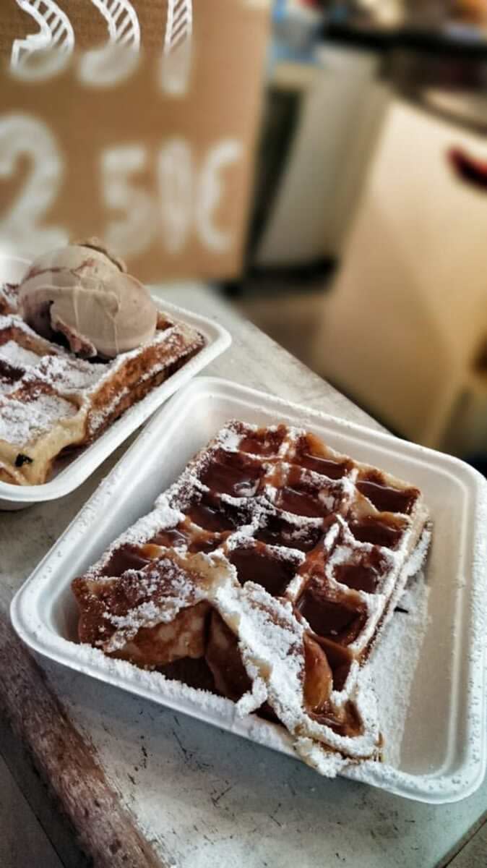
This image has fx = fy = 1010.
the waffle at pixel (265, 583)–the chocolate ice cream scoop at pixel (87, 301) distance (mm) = 143
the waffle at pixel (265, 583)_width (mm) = 100
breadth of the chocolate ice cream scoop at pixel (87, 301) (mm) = 58
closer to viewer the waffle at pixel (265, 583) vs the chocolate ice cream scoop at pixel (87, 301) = waffle
